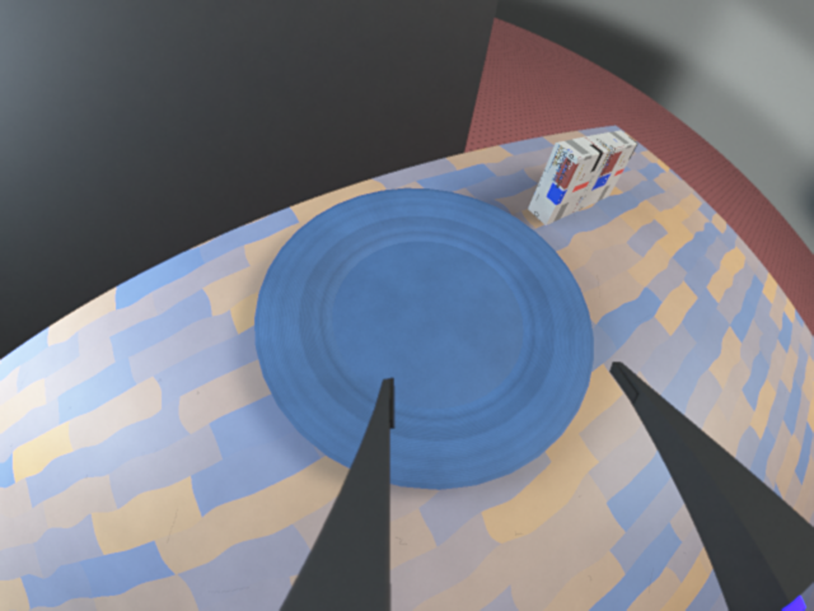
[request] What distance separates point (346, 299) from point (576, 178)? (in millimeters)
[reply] 218
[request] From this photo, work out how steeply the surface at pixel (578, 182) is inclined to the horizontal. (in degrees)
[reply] 90
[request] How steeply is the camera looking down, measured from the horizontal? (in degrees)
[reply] 57
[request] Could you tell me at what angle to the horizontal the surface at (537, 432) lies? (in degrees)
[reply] 16
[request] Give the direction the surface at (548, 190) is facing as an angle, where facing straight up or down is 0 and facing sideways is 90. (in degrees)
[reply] 90
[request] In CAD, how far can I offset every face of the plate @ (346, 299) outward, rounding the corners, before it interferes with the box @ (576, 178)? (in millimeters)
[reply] 38
